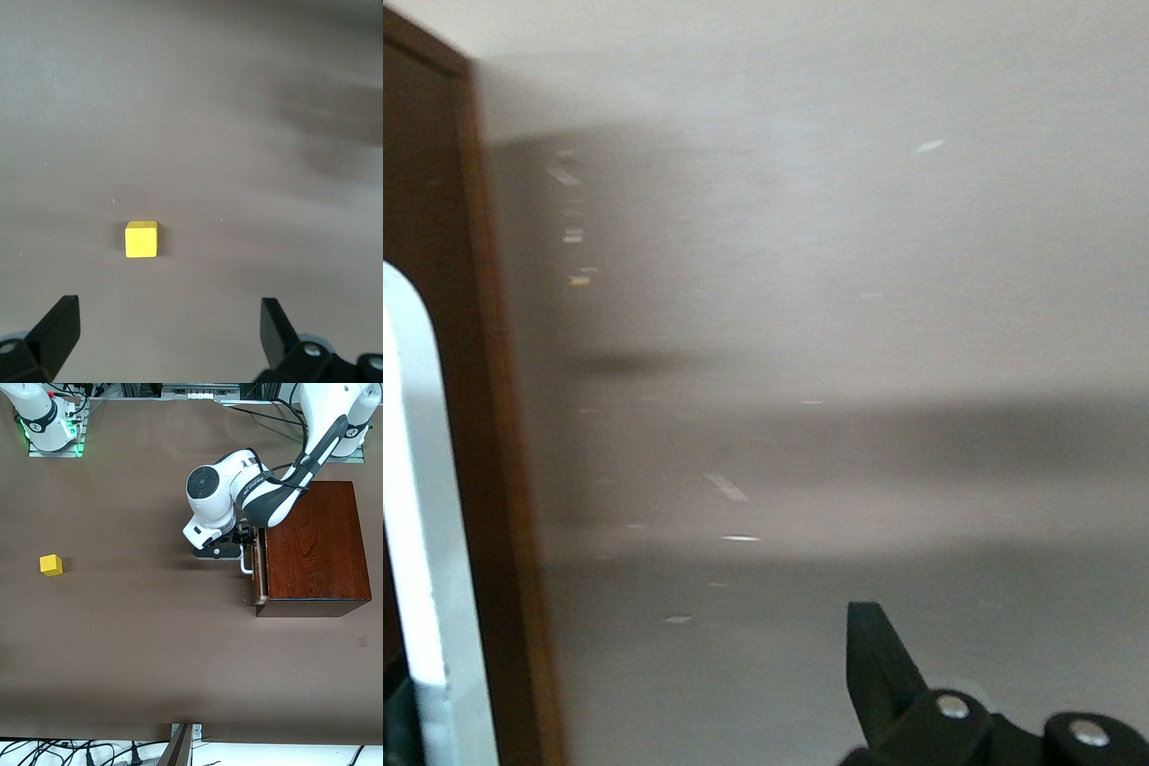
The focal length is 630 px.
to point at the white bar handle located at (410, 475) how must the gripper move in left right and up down left by 41 mm; up by 51 mm
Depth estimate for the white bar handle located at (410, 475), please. about 110 mm
